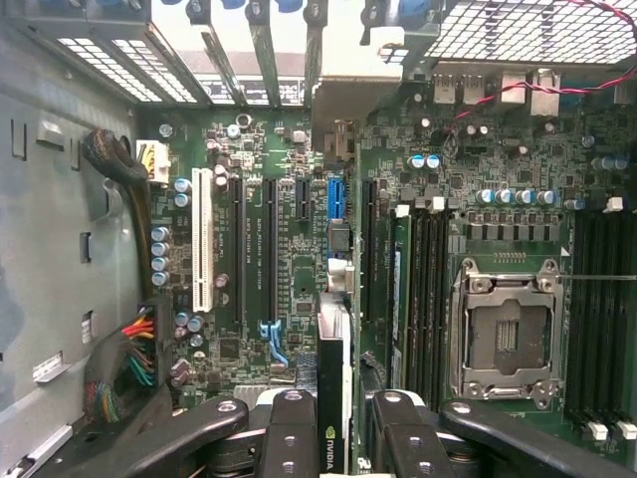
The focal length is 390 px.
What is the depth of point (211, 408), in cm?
9.8
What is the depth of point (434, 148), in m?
0.249
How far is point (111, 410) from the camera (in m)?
0.182
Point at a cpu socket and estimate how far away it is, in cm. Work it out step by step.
Pixel: (505, 338)
Edge pixels: (503, 398), (508, 274)
Size in pixels = √((508 − 503)² + (398 − 274)²) = 124 px
Real size ≈ 8.4 cm
Distance from the camera = focal length × real size ÷ size in pixels = 390 × 8.4 ÷ 124 = 26.4 cm
